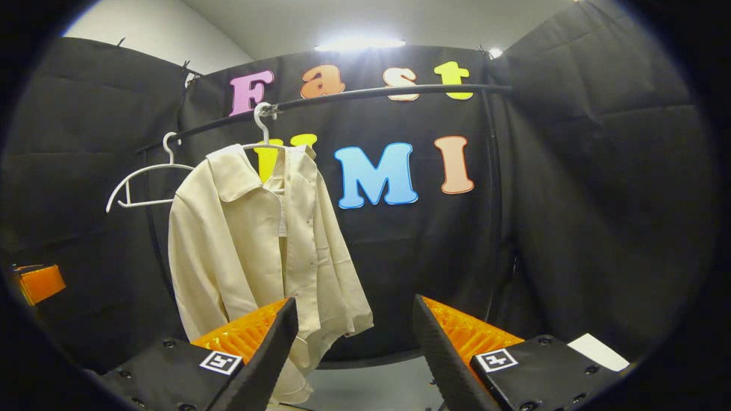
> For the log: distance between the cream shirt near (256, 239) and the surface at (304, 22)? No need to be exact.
2608mm
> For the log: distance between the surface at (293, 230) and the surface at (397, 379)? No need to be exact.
1224mm
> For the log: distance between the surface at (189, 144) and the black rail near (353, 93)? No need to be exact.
1119mm
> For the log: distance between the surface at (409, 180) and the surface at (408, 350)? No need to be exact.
1177mm
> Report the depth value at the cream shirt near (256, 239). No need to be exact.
340mm
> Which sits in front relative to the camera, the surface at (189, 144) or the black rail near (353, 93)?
the black rail near (353, 93)
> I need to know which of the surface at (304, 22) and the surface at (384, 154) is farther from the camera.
the surface at (304, 22)
